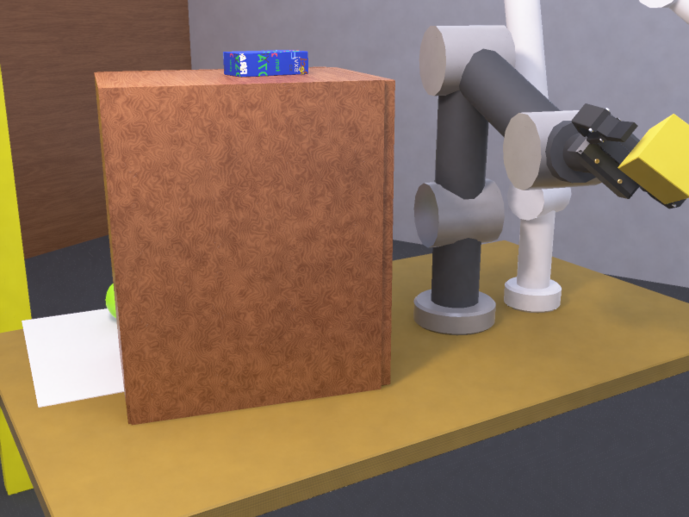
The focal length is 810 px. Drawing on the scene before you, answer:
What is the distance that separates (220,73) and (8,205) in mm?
1455

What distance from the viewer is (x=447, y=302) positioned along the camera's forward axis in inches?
48.02

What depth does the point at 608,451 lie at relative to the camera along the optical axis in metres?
2.702

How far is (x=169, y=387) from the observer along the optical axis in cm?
94.6

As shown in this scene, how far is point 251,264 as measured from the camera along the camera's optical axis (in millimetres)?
934

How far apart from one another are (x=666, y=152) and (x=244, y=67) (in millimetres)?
494

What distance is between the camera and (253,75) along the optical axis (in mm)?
974

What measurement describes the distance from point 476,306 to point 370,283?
11.60 inches

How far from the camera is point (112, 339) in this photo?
1.190m

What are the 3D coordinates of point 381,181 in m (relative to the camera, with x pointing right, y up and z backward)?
(0.044, 0.091, -0.954)

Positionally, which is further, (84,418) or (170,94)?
(84,418)

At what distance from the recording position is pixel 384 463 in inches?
35.17

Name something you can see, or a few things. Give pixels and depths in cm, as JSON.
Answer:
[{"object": "box", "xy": [265, 63], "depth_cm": 97.9}]

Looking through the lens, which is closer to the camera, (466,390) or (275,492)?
(275,492)

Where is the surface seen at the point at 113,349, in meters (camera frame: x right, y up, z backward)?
(-0.330, -0.130, -1.156)

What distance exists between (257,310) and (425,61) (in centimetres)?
44.9

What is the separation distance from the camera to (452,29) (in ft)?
3.615
